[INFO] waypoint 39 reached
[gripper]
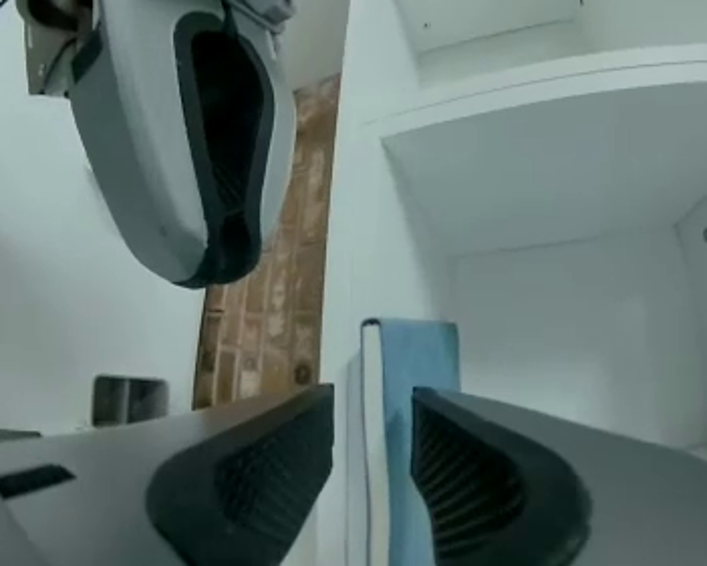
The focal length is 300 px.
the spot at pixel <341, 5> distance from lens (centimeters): 38.4
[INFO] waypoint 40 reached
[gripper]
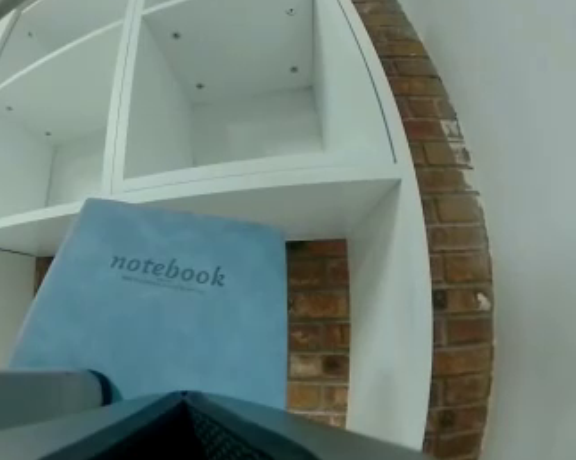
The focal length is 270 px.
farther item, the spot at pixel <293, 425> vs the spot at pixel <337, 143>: spot at pixel <337, 143>
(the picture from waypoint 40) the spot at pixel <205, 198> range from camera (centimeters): 25.5
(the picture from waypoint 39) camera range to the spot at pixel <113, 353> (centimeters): 41.8
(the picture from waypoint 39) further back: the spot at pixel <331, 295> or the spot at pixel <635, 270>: spot at pixel <635, 270>
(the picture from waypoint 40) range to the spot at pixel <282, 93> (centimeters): 55.0
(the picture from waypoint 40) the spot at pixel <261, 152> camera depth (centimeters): 52.2
